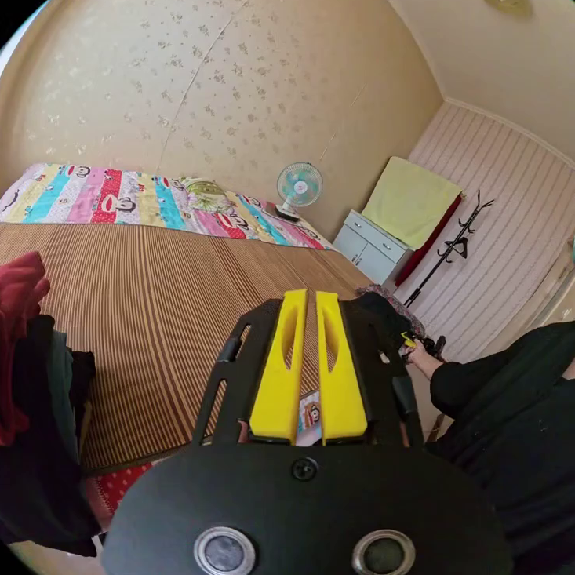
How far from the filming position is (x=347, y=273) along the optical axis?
1.53m

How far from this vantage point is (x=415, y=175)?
7.739ft

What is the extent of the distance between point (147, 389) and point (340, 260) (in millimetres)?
1525

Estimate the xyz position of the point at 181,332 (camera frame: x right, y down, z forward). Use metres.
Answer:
(-0.290, 0.117, 0.560)

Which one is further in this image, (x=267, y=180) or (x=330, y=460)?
(x=267, y=180)

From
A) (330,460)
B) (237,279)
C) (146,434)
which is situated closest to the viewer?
(330,460)

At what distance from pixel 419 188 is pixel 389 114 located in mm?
1054

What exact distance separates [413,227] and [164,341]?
2844mm

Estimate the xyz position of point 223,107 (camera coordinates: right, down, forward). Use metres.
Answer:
(-0.549, -1.429, 1.396)

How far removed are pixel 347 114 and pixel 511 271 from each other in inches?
108.06

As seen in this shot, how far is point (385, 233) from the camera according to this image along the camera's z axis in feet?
8.38

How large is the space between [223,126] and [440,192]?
97.75 inches

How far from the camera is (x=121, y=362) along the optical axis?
1.328ft

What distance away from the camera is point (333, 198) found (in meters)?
2.62

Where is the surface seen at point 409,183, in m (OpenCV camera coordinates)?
(1.560, -1.395, 2.421)

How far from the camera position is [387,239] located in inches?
99.47

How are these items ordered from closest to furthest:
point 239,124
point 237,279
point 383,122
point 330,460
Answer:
point 330,460
point 237,279
point 239,124
point 383,122

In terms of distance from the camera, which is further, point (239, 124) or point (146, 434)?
point (239, 124)

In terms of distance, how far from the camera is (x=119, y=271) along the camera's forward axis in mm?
614

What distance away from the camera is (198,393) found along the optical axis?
1.447 feet

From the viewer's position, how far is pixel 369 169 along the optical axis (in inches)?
102.08

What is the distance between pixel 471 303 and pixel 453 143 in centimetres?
234.7
